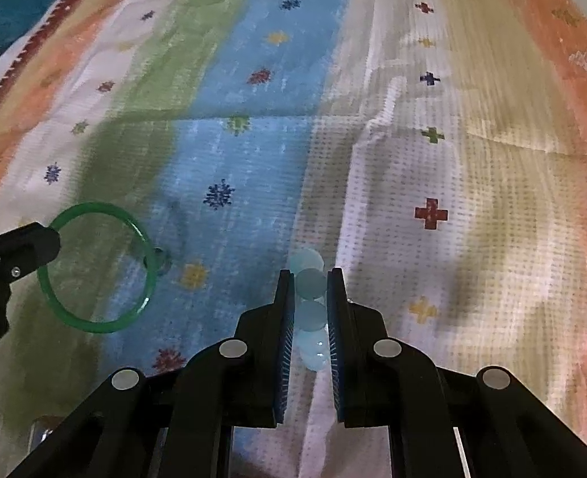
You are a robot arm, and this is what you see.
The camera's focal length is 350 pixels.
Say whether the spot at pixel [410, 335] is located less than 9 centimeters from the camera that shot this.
No.
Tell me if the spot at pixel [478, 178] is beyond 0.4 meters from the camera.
No.
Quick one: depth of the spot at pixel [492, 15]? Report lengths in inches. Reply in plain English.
The spot at pixel [492, 15] sits 10.2 inches from the camera.
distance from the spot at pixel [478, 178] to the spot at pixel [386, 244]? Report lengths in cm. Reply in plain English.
The 3D distance between the spot at pixel [478, 178] and the spot at pixel [386, 244] comes to 7.5 centimeters.
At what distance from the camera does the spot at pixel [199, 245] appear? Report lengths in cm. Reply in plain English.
The spot at pixel [199, 245] lies at roughly 22.3 centimeters from the camera.
